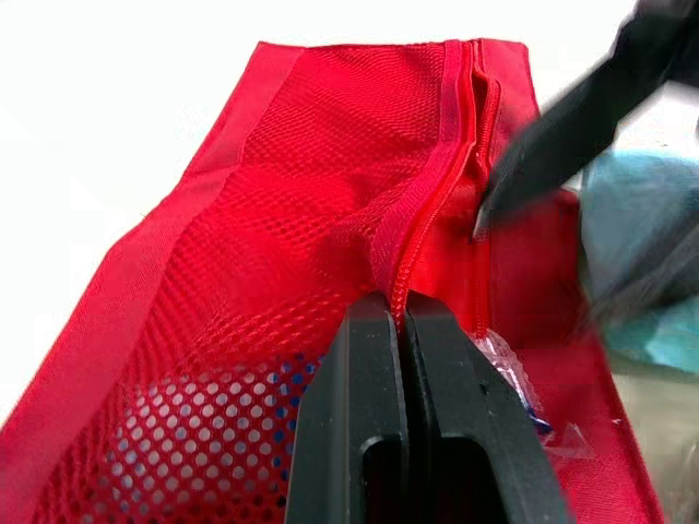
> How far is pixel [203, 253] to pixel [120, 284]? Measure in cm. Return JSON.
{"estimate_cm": 3.0}
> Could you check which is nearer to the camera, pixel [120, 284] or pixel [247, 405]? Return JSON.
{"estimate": "pixel [247, 405]"}
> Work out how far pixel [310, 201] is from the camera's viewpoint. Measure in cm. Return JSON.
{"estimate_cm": 14.7}
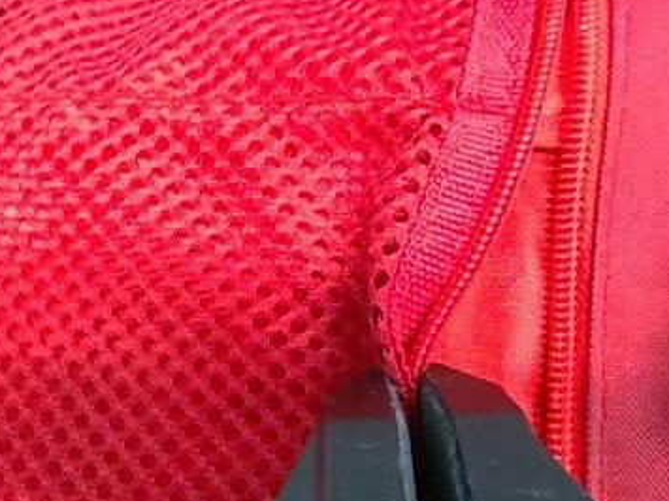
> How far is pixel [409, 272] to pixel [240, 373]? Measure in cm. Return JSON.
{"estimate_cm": 2.9}
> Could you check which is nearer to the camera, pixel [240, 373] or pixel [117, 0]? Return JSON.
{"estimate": "pixel [240, 373]"}
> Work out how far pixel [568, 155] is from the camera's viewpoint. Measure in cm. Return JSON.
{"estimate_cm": 11.2}
